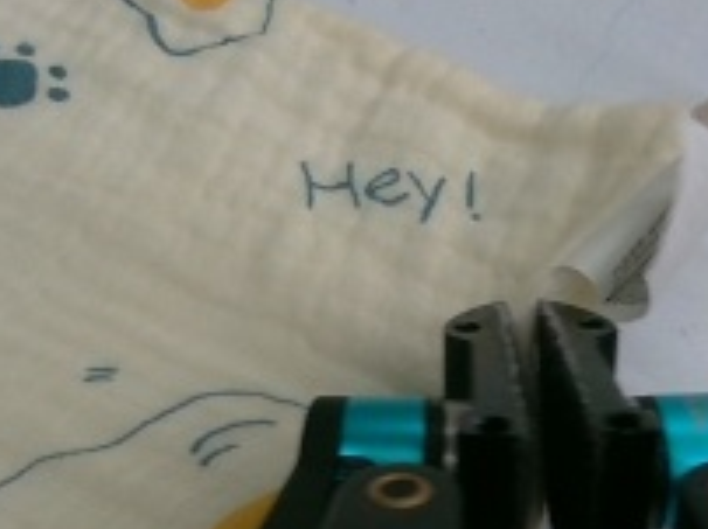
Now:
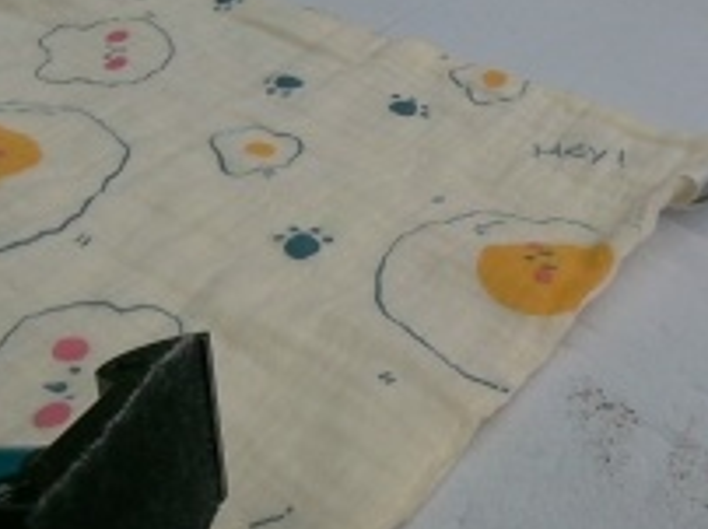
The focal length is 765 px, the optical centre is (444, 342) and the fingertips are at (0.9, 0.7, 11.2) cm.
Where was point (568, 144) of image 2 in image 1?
[369, 168]
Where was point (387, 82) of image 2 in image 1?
out of view
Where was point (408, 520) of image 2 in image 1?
out of view
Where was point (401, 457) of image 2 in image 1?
out of view
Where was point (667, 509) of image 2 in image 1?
out of view
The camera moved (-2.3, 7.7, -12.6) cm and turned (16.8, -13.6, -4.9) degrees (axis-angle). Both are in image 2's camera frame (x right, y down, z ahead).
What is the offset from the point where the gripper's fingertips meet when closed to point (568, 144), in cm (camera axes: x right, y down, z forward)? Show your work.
In image 1: (369, 168)
Lens distortion: small
With the camera's turn undone = (369, 168) rotated by (-16.8, 13.6, 4.9) degrees = (558, 398)
Shift in y = 398 - 144 = 254 px
Pixels from centre = 398 - 342 = 56 px
Depth = (focal length * move down - pixels from centre * move ahead) / shift = (765 * 7.7 - 56 * (-12.6)) / 254 = (5890.5 - (-705.6)) / 254 = 6596.1 / 254 = 26.0 cm
Right of the camera = (x - centre x) * depth / focal length = (568 - 444) * 26.0 / 765 = 4.2 cm
Down from the camera = (y - centre y) * depth / focal length = (144 - 342) * 26.0 / 765 = -6.7 cm
From the fingertips = (right, down, depth) - fingertips = (4.2, -6.7, 26.0) - (0.9, 0.7, 11.2) = (3.3, -7.4, 14.8) cm
Between the fingers? no
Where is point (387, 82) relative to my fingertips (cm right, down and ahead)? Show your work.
In image 1: out of view, so can't triangulate
Estimated depth ~ 28.7 cm
Right of the camera = (x - centre x) * depth / focal length = (387 - 444) * 28.7 / 765 = -2.1 cm
Down from the camera = (y - centre y) * depth / focal length = (82 - 342) * 28.7 / 765 = -9.8 cm
From the fingertips = (right, down, depth) - fingertips = (-2.1, -9.8, 28.7) - (0.9, 0.7, 11.2) = (-3.0, -10.5, 17.5) cm
Between the fingers? no
